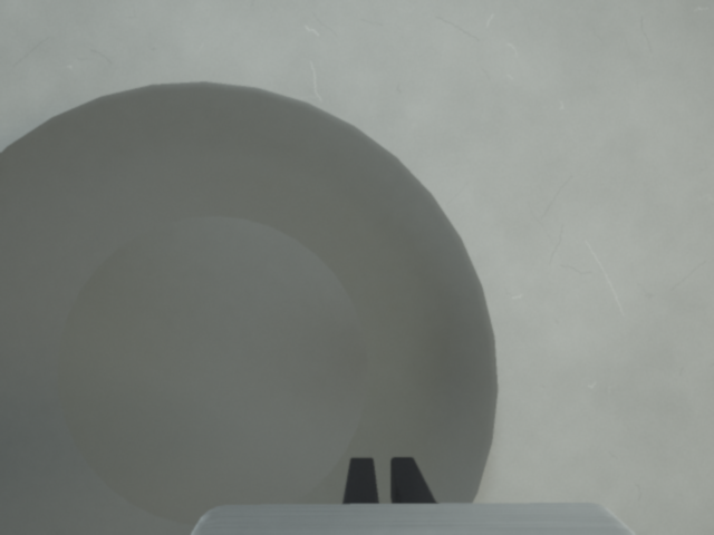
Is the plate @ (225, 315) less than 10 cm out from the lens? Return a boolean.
false
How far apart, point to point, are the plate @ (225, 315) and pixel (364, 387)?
0.07 m
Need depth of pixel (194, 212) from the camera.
0.19 m
